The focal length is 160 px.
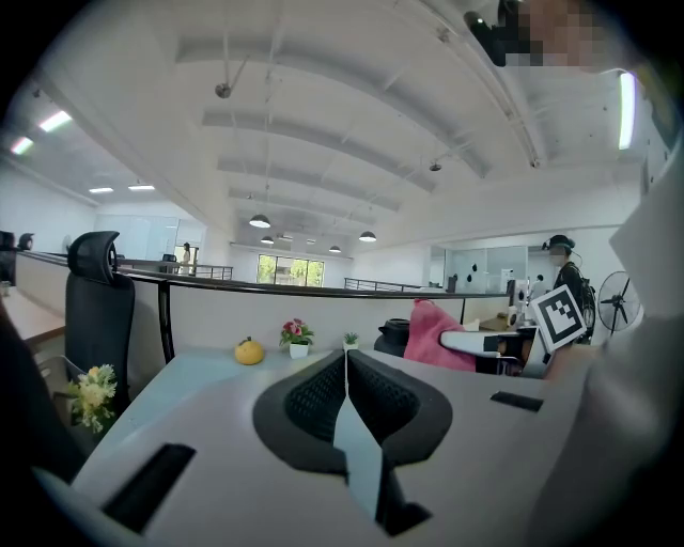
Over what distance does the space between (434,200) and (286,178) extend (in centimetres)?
416.7

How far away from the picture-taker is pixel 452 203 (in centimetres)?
364.3

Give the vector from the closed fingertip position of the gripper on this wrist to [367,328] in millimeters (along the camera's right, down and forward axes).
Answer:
(108, 220, 632)

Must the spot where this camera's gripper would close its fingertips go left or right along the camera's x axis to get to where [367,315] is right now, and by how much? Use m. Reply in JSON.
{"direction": "right", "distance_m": 0.107}

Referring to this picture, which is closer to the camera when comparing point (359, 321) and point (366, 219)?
point (359, 321)

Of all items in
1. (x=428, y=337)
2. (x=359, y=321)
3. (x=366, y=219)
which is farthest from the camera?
(x=366, y=219)

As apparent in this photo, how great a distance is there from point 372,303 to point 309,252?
5.294 m

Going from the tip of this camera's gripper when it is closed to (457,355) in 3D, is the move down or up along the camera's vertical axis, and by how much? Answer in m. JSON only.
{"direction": "down", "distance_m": 0.055}

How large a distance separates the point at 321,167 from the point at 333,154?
61.1 cm

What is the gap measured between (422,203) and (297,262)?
4510 millimetres

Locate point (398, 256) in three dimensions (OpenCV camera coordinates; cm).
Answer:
(182.8, -48.0, 516.6)

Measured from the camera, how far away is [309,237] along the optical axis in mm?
5703

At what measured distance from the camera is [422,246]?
4.517m

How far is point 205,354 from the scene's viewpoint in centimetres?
43.7

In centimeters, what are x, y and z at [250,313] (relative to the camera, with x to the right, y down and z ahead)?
(-34.5, 15.8, 54.7)

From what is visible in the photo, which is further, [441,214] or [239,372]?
[441,214]

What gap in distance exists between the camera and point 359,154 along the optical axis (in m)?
2.961

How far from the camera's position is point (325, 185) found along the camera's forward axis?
4.172 metres

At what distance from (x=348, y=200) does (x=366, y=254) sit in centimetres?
224.6

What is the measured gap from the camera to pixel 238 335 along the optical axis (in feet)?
1.728

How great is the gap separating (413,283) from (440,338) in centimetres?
485.2

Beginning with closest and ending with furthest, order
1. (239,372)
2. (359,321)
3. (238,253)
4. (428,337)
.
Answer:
(428,337) → (239,372) → (359,321) → (238,253)

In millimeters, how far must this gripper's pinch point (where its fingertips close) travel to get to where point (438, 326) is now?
164

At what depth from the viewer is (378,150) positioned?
2.891m

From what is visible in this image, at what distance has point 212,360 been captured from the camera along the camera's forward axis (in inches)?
16.34

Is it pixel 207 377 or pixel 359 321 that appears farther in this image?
pixel 359 321

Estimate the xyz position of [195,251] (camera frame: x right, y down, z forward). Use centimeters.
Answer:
(-440.6, -59.2, 380.6)
